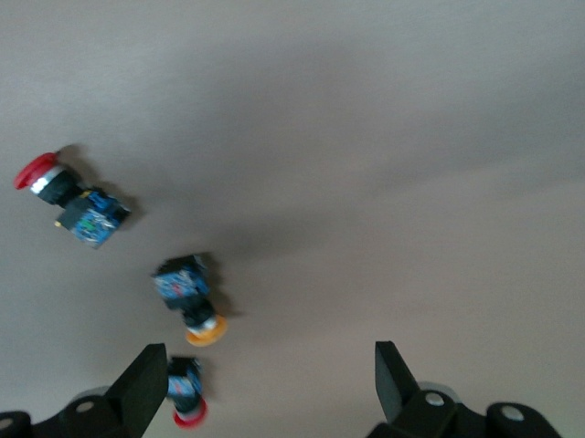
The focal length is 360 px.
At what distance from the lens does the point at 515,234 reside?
0.274 metres

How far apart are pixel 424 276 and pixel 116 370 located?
1.200ft

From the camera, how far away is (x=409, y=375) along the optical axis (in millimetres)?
119

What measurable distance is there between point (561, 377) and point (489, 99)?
288mm

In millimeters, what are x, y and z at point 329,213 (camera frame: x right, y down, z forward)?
(28, -5, 285)

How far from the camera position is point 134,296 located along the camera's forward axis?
355 mm

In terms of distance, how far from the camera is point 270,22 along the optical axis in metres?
0.225

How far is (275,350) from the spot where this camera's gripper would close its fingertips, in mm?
220

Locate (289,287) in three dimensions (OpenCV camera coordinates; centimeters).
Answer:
(-0.5, 6.2, 32.6)

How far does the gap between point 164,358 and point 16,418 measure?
5.6 cm

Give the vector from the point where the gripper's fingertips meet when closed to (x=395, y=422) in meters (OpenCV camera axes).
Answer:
(0.037, -0.007, -0.071)

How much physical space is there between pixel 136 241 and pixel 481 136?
29.5 centimetres

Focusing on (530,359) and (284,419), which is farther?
(284,419)

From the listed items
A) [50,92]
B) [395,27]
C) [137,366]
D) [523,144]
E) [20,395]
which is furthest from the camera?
[20,395]

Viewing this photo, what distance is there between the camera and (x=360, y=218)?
0.284 m

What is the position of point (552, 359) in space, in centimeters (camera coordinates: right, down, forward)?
(24.3, 13.1, 33.1)

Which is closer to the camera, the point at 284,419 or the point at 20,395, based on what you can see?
the point at 284,419

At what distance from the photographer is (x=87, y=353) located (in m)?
0.407

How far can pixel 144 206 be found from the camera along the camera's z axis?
0.302 m

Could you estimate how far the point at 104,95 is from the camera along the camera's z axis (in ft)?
0.853

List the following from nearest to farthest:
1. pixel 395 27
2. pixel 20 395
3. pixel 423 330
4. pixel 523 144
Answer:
pixel 395 27, pixel 523 144, pixel 423 330, pixel 20 395

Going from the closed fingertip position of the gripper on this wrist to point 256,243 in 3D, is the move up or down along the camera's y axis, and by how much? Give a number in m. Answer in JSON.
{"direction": "up", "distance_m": 0.040}

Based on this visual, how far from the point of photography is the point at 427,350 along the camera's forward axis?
34.4 cm

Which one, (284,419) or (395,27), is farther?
(284,419)

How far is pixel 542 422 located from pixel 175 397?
1.218 ft

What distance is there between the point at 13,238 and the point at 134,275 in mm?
121

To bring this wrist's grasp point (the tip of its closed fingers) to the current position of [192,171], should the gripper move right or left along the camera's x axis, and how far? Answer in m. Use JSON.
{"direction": "left", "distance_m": 0.071}
